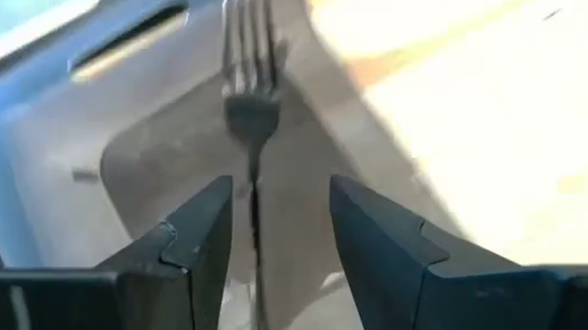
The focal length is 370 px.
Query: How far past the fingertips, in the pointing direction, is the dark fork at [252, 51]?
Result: Approximately 12.5 cm.
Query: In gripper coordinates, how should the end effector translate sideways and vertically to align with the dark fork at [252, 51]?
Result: Left by 1.0 cm, up by 2.4 cm.
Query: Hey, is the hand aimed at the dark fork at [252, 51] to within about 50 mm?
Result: Yes
